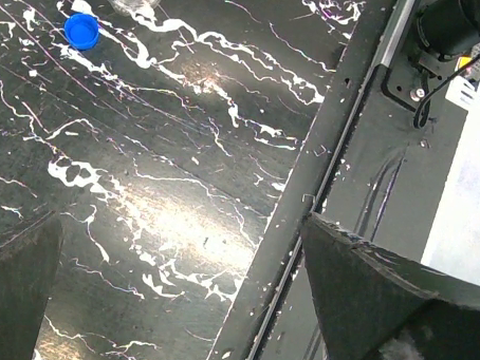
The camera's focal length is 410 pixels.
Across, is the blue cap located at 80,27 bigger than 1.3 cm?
yep
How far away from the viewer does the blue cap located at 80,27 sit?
0.383 m
